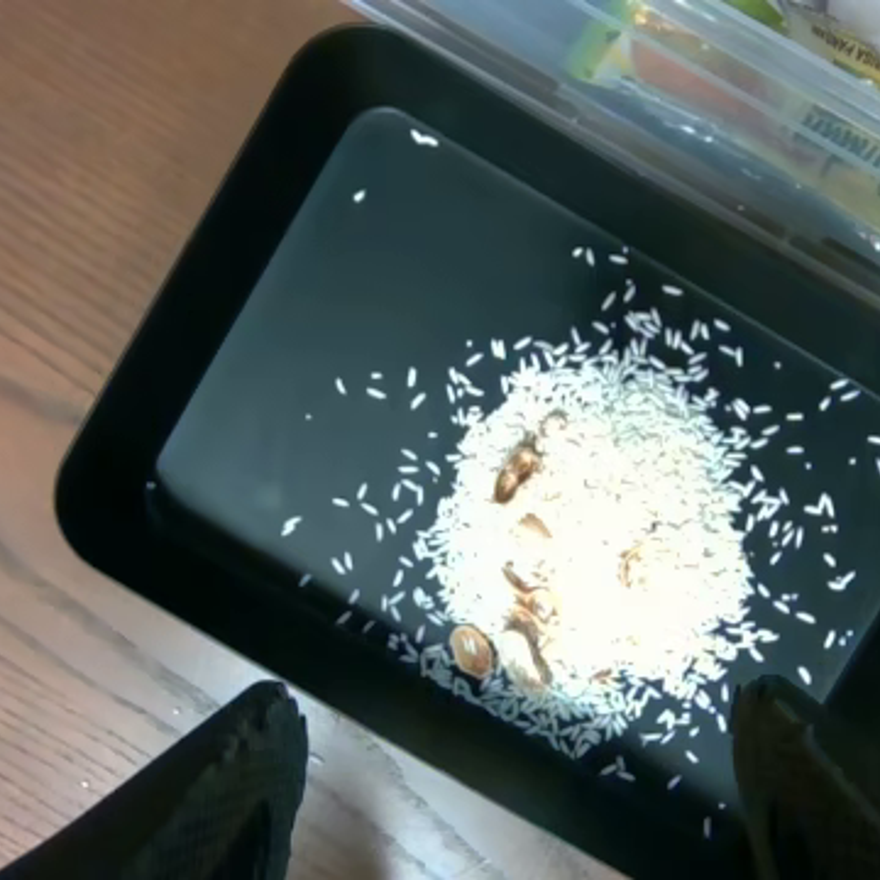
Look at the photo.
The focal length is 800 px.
the black tray at 206,402 forward distance from tips along the gripper's axis (centimeters):
18.4
required lateral move for the black tray at 206,402:
left
